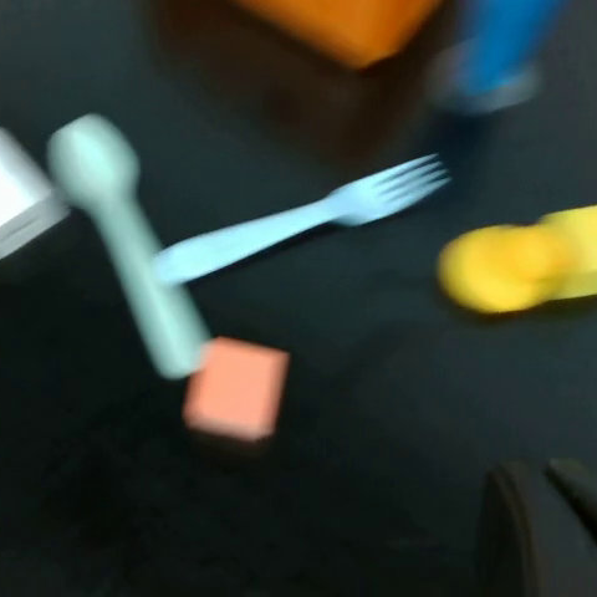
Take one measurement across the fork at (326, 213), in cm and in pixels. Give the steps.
Actual size ≈ 18.1 cm
Edge pixels: (158, 273), (447, 171)
Apparent size = √((447 − 158)² + (273 − 171)²) = 306 px
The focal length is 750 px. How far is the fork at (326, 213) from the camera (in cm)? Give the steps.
Distance from the camera = focal length × actual size / apparent size = 750 × 18.1 / 306 = 44.4 cm
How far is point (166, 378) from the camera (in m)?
0.396
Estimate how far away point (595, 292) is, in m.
0.412
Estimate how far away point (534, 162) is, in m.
0.453
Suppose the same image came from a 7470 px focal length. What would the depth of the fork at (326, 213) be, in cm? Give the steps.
Distance from the camera = focal length × actual size / apparent size = 7470 × 18.1 / 306 = 441.9 cm
